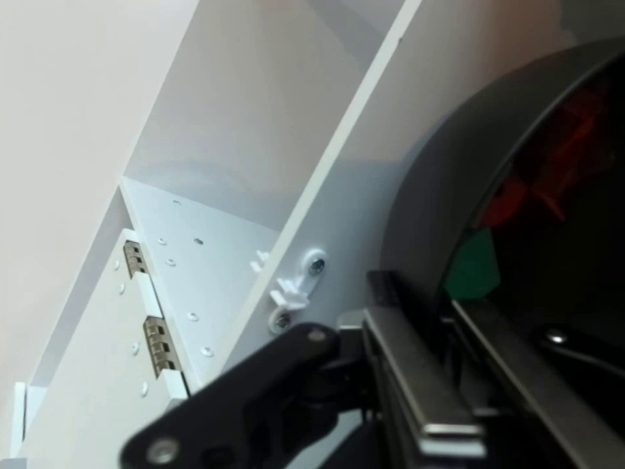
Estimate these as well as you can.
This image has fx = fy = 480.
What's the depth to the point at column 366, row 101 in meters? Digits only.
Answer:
0.187
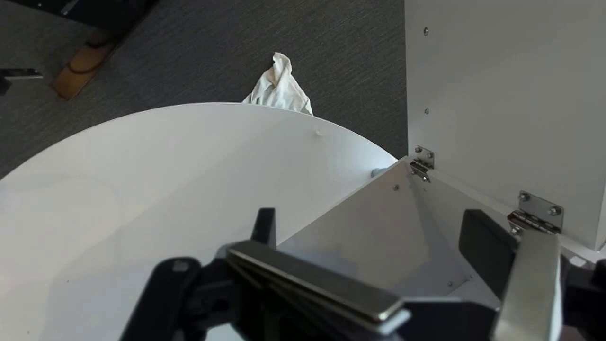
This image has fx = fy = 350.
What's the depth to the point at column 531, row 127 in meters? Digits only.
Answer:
0.267
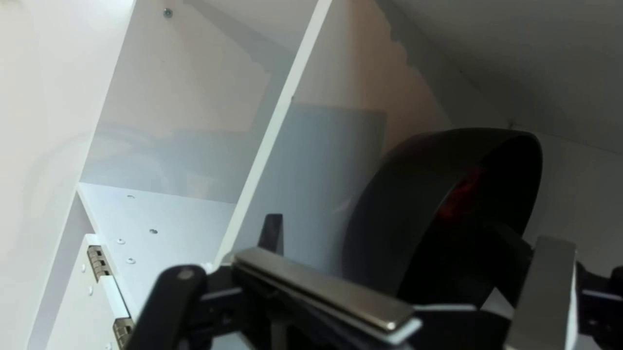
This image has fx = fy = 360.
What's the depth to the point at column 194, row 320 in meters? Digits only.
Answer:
0.104
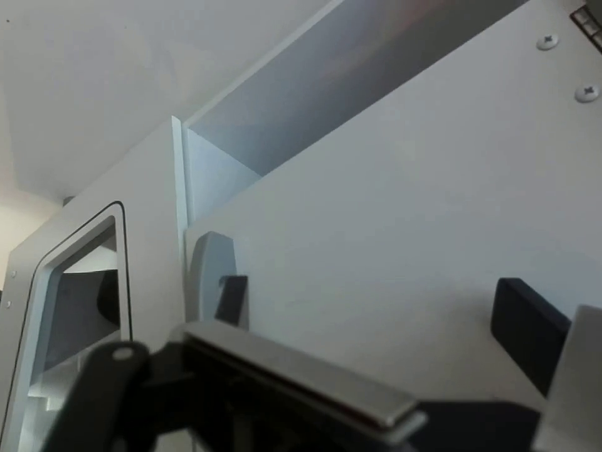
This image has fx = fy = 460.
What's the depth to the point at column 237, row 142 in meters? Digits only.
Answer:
0.394
